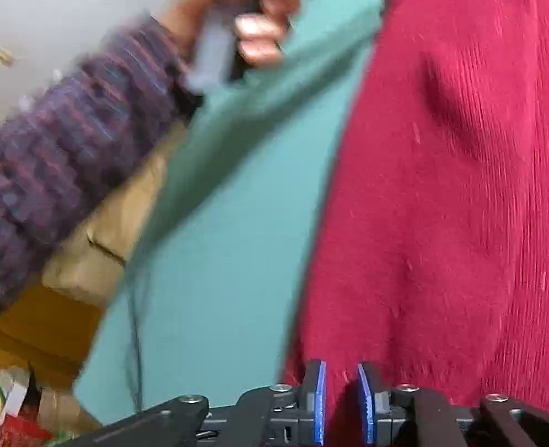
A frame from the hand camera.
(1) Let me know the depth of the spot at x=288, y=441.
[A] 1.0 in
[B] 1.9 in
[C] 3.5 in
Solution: C
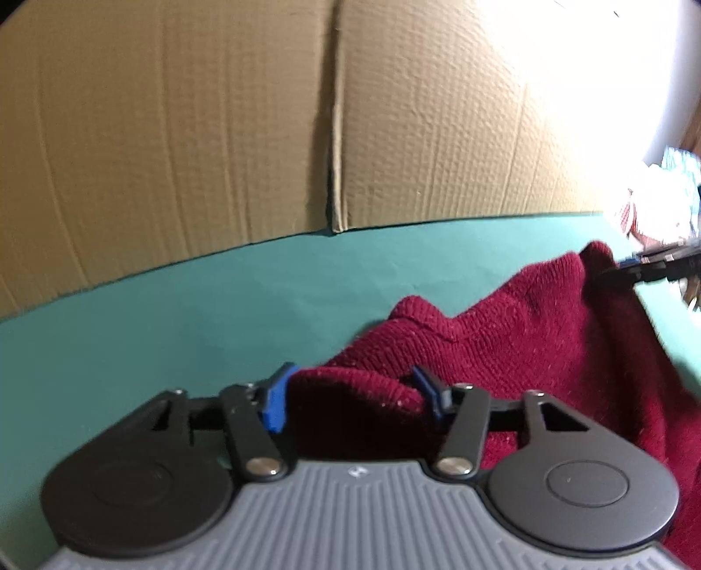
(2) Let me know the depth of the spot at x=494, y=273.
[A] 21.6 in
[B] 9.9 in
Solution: B
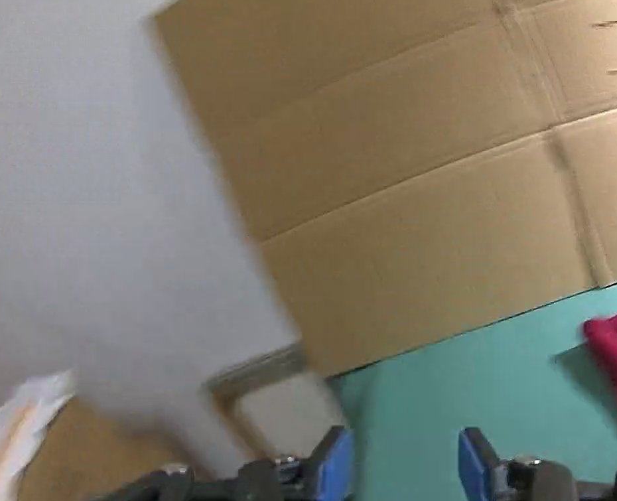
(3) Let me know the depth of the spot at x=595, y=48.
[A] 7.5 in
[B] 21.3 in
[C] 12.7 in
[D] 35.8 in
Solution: B
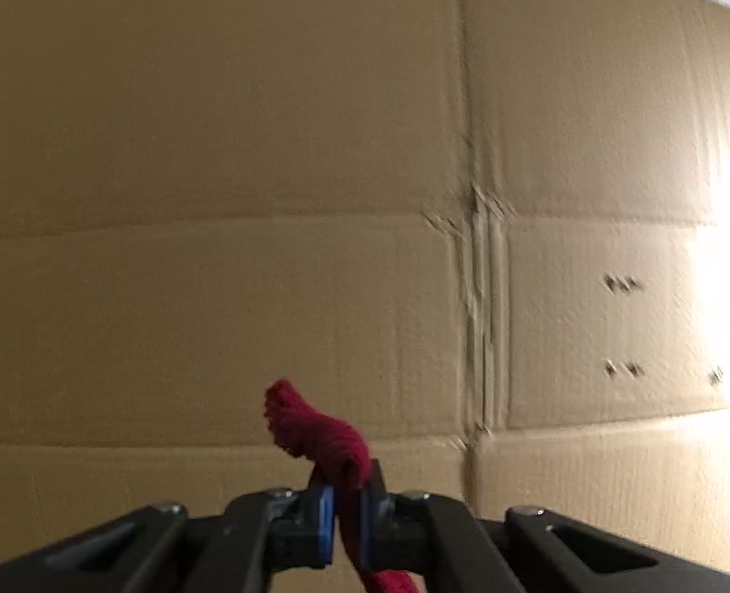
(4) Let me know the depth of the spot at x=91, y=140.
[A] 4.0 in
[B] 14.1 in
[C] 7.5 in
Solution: B
